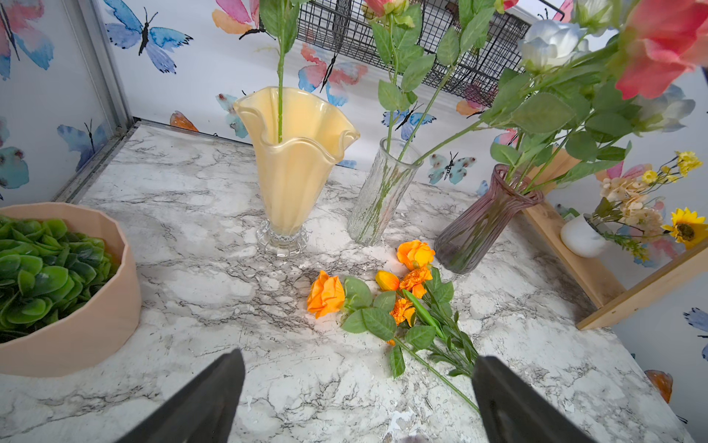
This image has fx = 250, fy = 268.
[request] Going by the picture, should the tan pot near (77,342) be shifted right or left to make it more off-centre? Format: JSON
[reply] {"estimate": "left"}
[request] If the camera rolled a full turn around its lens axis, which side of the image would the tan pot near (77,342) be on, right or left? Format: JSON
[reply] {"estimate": "left"}
